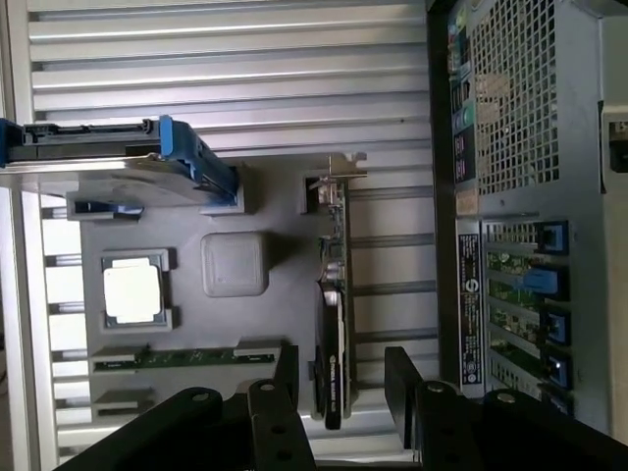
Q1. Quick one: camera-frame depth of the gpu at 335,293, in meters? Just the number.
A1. 0.240

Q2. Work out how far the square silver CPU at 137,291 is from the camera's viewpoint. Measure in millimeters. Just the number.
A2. 296

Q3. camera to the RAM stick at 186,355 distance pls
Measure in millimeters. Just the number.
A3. 299

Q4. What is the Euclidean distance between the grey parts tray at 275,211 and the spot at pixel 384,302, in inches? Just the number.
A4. 4.6

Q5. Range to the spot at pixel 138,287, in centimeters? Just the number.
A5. 29.6

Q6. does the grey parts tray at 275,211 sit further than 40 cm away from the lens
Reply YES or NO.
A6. NO

